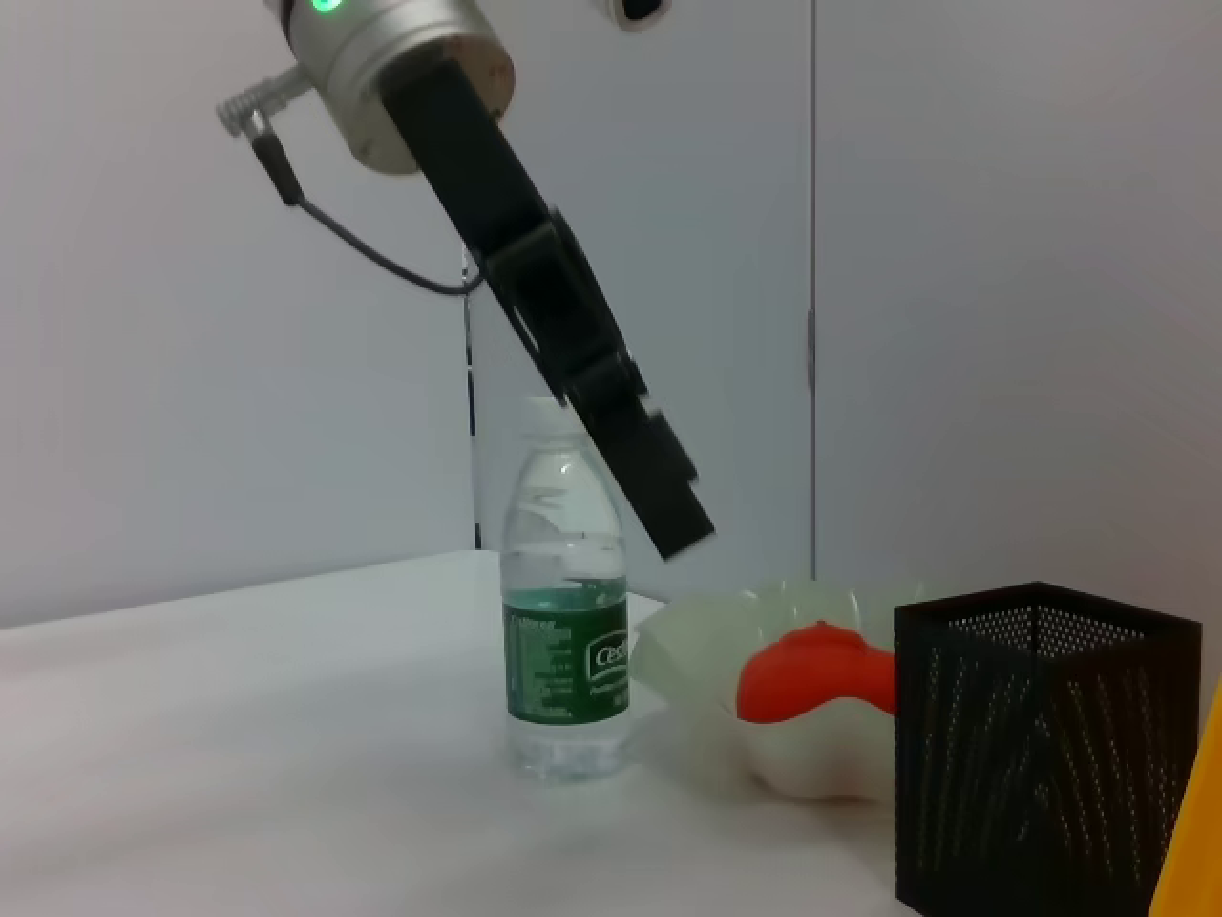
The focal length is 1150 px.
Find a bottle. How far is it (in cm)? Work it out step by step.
Location: (562, 558)
Edges: (502, 592), (626, 586)
Size in pixels = √((626 − 502)² + (592 − 586)²) = 124 px
Real size ≈ 5.8 cm
Depth = focal length × real size ÷ size in pixels = 1150 × 5.8 ÷ 124 = 53.8 cm
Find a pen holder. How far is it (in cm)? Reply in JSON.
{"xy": [1045, 726], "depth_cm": 35.7}
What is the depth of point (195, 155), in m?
0.870
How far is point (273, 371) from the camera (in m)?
0.932
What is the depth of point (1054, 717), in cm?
35.6
